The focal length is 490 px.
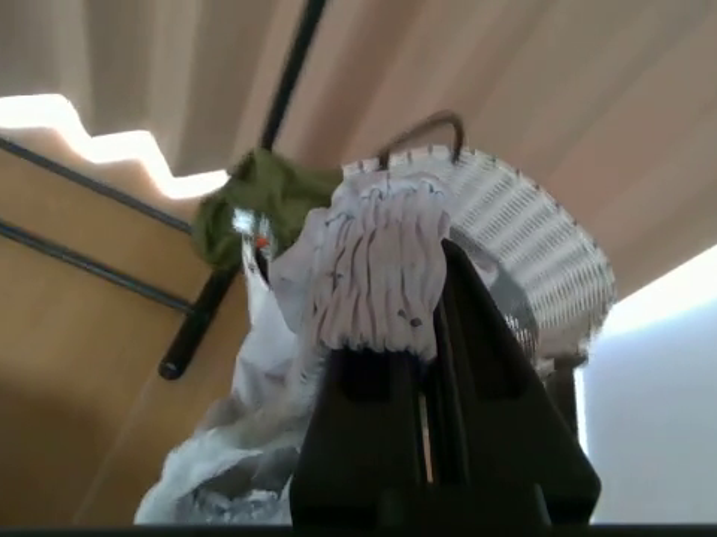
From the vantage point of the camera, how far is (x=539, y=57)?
737 millimetres

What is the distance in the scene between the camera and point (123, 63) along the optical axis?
2.640 ft

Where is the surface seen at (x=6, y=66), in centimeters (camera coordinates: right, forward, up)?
(-59.6, 84.2, 34.3)

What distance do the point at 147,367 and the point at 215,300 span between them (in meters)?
0.152

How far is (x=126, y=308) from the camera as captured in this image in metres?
0.805

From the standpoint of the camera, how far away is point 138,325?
31.43 inches

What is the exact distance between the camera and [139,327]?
79.8cm

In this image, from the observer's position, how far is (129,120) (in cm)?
90.9

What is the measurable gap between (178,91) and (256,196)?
19.97 inches

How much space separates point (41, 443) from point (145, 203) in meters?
0.432

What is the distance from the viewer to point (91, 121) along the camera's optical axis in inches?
35.59

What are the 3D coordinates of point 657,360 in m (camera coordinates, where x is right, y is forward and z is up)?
(0.563, 0.891, -0.173)

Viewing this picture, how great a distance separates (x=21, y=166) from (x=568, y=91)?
0.928 meters

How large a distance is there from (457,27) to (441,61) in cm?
5.9

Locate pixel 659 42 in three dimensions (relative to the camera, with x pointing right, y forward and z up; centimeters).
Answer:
(43.2, 68.0, 32.5)

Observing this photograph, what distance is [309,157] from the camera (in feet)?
3.096

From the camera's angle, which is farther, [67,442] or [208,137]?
[208,137]

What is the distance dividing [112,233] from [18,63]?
12.80 inches

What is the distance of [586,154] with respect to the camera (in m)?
0.830

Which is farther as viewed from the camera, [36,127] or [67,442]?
[36,127]
